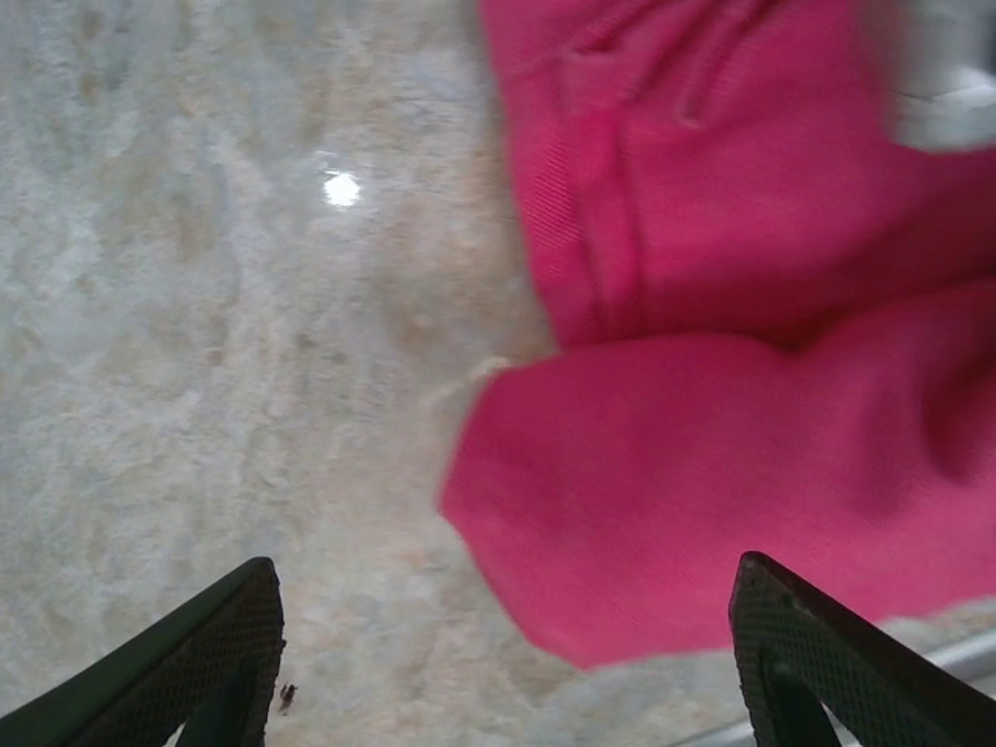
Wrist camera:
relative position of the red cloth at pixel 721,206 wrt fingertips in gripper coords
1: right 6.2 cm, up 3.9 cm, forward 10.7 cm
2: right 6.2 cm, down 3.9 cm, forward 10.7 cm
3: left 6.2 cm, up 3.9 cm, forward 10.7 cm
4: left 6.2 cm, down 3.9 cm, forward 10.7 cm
1: right 6.2 cm, up 3.9 cm, forward 10.7 cm
